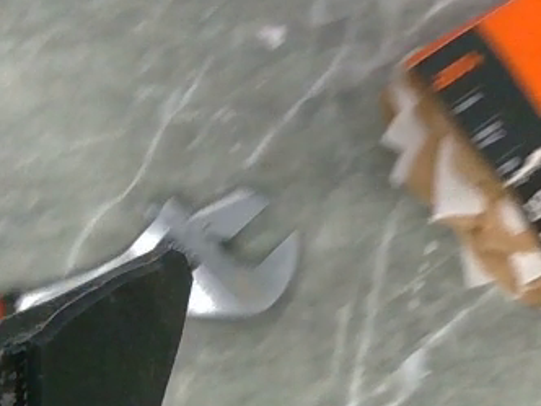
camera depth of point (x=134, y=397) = 13 cm
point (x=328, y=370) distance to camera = 35 cm
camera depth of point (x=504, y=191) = 31 cm
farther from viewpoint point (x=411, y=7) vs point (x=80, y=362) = point (x=411, y=7)
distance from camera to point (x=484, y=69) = 32 cm
